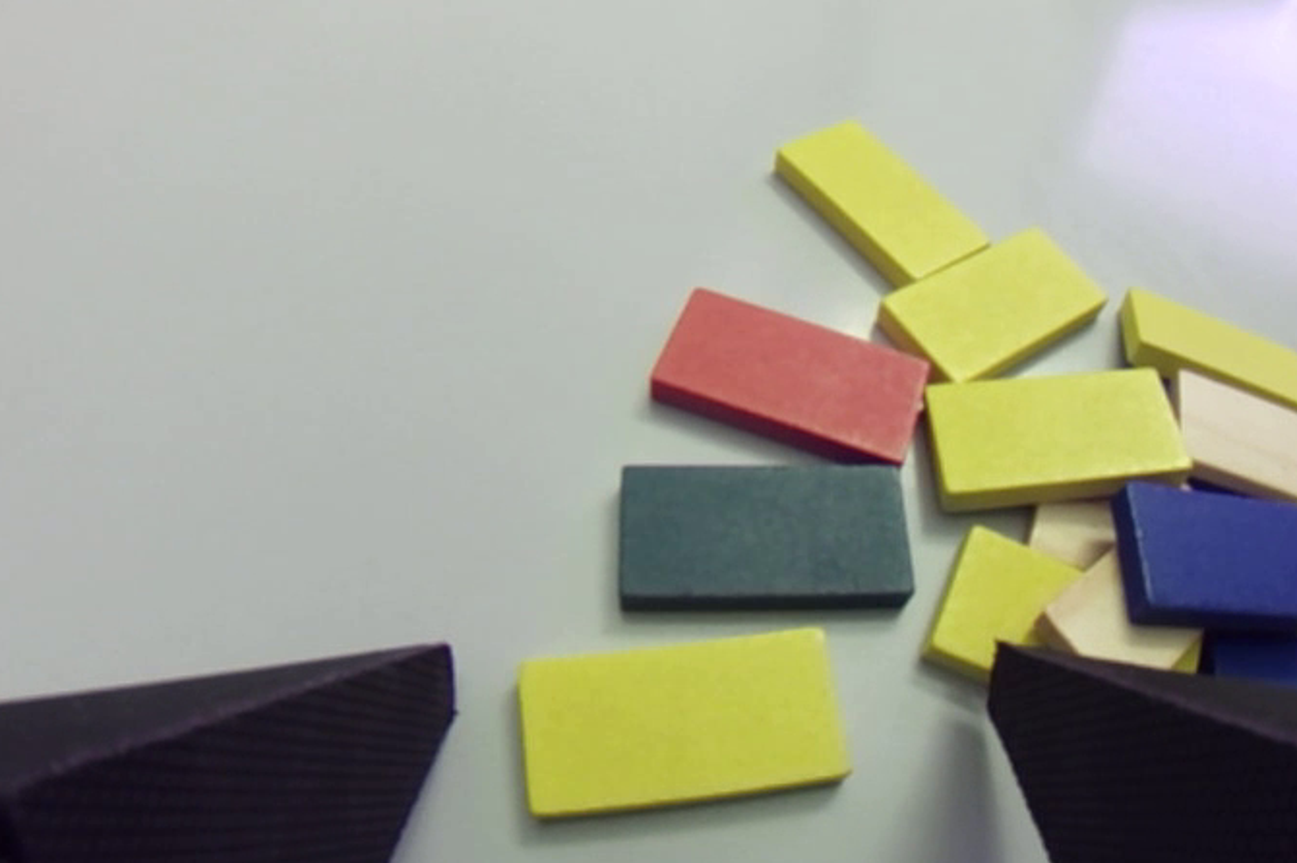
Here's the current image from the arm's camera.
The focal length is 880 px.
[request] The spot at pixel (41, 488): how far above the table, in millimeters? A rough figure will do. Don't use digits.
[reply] Zero millimetres.
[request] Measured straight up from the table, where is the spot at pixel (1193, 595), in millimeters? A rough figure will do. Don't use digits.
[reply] Fifteen millimetres.
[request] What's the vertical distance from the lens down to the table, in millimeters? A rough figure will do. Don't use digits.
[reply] One hundred eighteen millimetres.
